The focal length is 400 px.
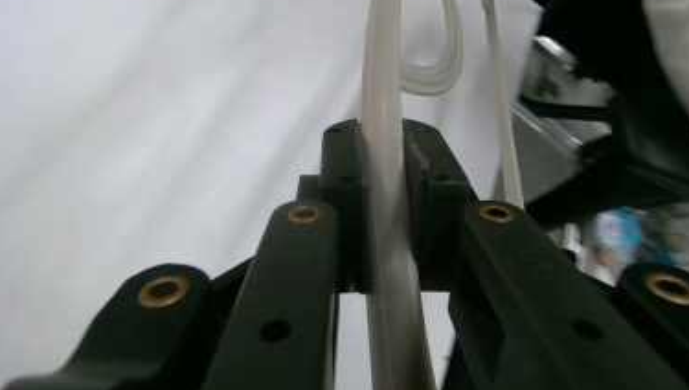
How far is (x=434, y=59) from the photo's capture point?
351mm

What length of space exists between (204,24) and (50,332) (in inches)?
7.79

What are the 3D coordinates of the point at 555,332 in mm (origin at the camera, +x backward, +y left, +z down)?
(-53, -28, 18)

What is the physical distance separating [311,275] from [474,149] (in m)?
0.303

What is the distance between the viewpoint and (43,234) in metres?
0.196

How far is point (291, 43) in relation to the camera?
291 mm

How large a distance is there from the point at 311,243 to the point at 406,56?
302mm

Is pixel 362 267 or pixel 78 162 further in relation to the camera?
pixel 78 162

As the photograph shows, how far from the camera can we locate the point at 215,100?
25.3cm

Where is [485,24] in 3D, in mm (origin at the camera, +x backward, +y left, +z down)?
(-394, -142, -171)

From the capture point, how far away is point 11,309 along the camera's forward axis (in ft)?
0.599

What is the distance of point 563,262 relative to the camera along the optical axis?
6.6cm

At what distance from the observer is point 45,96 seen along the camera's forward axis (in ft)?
0.700

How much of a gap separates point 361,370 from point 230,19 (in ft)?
0.810

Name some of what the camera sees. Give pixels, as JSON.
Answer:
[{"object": "hanger", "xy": [388, 199]}]

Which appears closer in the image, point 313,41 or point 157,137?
point 157,137

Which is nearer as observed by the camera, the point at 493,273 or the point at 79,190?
the point at 493,273

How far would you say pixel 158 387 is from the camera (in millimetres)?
50
